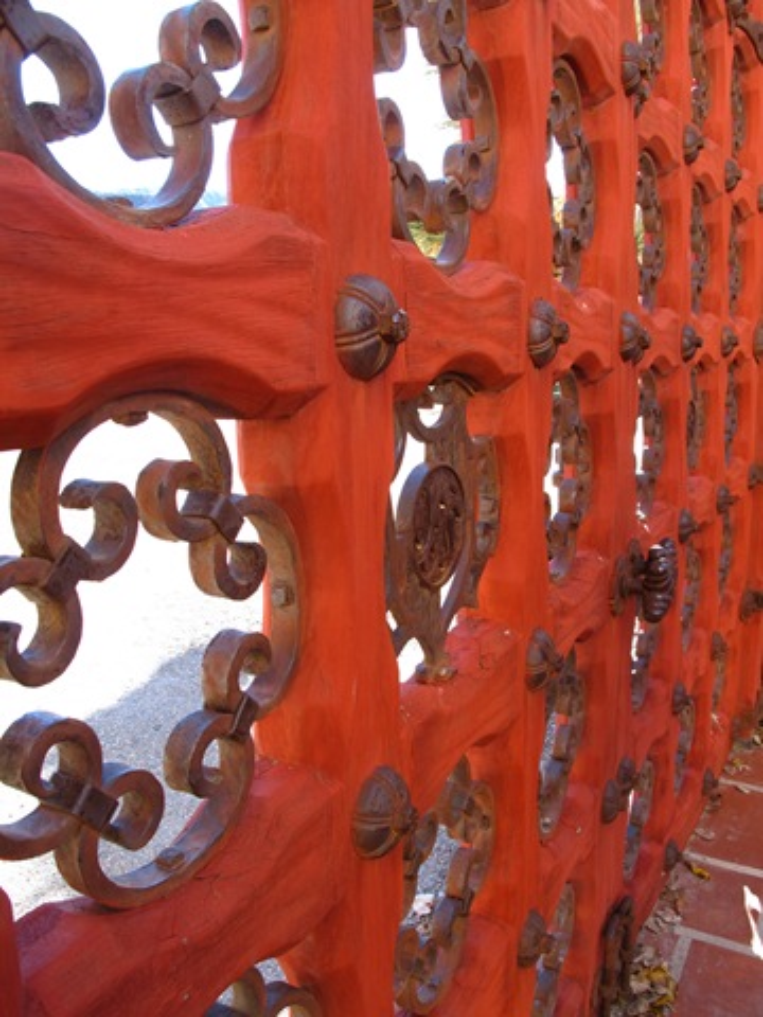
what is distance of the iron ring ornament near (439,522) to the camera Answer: 118.0 cm
